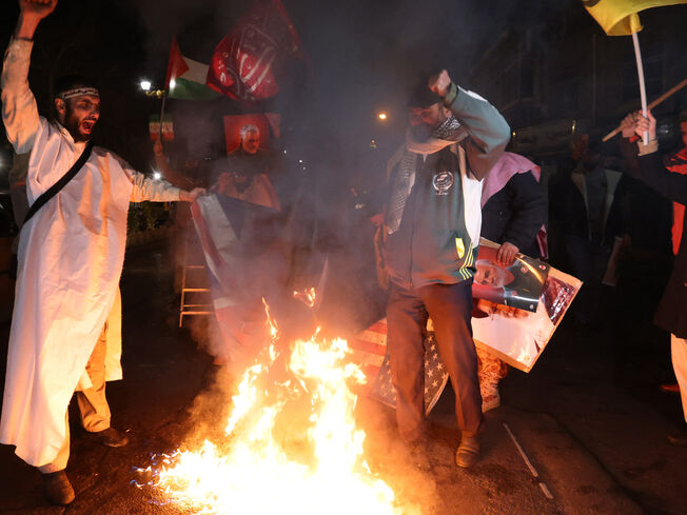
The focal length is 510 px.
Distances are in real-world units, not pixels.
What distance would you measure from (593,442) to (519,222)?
1.51m

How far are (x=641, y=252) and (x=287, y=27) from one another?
8.56 meters

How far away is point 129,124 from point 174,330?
14973 millimetres

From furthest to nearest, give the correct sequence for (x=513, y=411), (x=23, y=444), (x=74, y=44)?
(x=74, y=44) > (x=513, y=411) > (x=23, y=444)

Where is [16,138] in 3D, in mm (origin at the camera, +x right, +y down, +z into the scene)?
(-1627, -593, 2396)

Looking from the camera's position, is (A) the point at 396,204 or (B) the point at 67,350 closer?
(B) the point at 67,350

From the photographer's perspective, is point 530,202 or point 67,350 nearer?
point 67,350

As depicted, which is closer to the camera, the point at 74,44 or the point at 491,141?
the point at 491,141

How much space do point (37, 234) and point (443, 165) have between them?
7.39 ft

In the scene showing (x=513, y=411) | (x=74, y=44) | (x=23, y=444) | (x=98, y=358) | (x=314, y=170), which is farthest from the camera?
(x=74, y=44)

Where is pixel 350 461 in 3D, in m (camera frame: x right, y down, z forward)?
(0.03, 1.12, 2.81)

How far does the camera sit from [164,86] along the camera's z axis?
209 inches

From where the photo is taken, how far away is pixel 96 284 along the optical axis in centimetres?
266

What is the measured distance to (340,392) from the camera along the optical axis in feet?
10.6

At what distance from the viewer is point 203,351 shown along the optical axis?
513 cm

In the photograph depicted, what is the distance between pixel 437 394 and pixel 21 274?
2696mm

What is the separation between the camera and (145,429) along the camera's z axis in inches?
132

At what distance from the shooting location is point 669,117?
12088mm

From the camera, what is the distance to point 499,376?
3.86m

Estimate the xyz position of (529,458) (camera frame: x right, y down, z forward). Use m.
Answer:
(1.12, 1.22, 3.20)

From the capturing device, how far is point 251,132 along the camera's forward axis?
5250mm

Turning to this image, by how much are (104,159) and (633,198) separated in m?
6.85

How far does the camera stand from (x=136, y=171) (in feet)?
10.4
